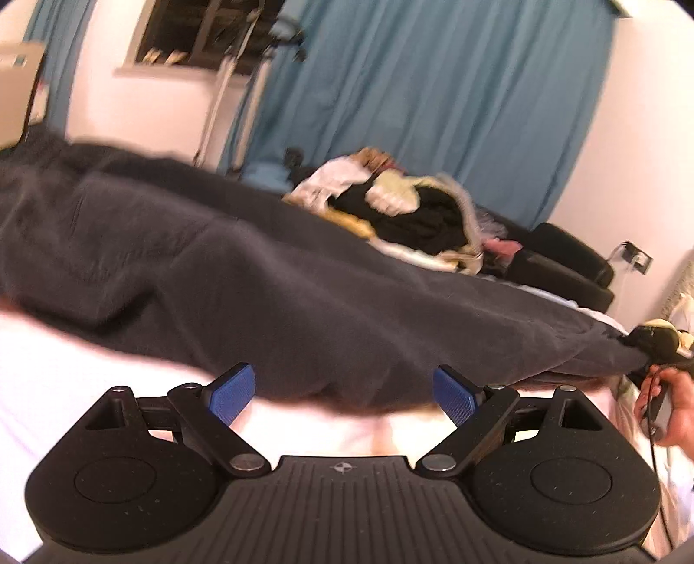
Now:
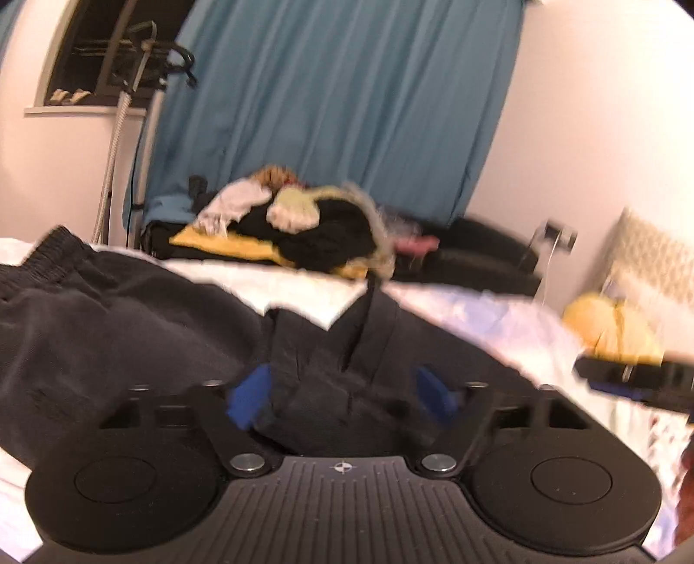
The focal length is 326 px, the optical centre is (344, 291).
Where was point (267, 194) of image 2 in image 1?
[366, 174]
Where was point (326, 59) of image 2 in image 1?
[429, 50]
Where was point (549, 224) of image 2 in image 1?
[627, 245]
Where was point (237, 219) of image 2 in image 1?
[336, 195]
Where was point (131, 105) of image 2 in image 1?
[235, 71]
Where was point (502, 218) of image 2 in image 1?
[583, 230]
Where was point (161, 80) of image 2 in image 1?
[266, 51]
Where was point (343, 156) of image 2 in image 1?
[439, 147]
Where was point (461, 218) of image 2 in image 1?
[545, 223]
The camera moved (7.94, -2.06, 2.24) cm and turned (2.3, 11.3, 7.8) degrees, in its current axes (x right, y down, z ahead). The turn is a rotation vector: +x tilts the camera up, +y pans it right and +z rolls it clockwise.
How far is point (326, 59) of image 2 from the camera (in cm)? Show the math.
In image 1: (429, 50)
Lens distortion: too large to triangulate
Depth by eye ≈ 114.1 cm
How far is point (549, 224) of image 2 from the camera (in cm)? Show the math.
In image 1: (627, 245)
Lens distortion: too large to triangulate
Depth by eye ≈ 123.7 cm
